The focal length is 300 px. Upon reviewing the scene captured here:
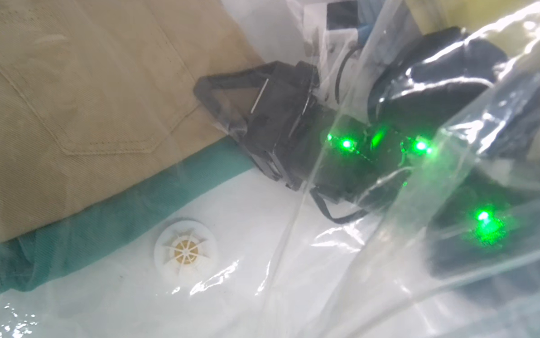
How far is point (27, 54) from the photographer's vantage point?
242 mm

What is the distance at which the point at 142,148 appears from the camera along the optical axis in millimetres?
263

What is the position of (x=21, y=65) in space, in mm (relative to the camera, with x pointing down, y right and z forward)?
(-67, -176, 239)

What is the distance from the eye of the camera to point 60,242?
0.24m

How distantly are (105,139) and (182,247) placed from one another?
0.10 metres

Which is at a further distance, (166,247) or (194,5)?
(194,5)

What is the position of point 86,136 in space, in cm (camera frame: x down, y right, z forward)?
(-2.2, -14.0, 24.9)

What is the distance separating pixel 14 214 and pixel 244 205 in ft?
0.57

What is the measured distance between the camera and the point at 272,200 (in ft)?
0.99

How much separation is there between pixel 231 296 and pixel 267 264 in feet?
0.14

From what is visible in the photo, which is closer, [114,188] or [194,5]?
[114,188]

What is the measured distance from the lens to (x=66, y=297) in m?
0.25

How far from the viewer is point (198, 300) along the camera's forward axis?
0.872 feet

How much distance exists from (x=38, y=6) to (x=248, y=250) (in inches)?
9.58

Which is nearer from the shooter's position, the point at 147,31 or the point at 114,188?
the point at 114,188

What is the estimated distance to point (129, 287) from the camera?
259 millimetres

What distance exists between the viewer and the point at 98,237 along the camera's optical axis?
25.4cm

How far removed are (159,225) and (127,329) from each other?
0.276 ft

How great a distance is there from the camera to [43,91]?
0.24 m

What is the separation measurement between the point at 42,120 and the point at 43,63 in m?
0.04

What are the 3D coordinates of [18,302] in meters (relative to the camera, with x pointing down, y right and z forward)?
(0.099, -0.197, 0.243)
